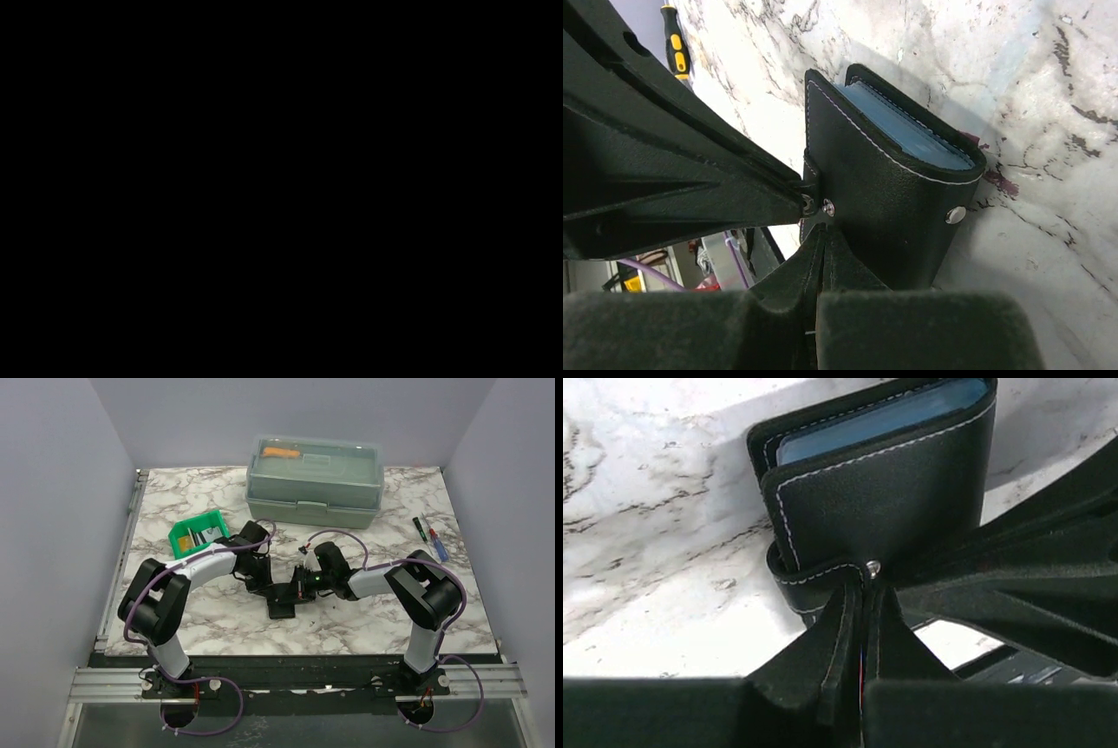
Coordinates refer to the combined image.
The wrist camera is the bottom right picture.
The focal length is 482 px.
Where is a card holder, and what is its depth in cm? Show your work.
Position in the image: (879, 498)
Opposite edges: (768, 513), (992, 436)
Size in the image = √((992 - 768)² + (513 - 436)²) = 237 px
True size ≈ 6.9 cm
Distance from the camera = focal length × true size / size in the image = 482 × 6.9 / 237 = 14.0 cm
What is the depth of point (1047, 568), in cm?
12.9
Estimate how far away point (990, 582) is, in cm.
14.7
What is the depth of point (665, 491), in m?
0.129
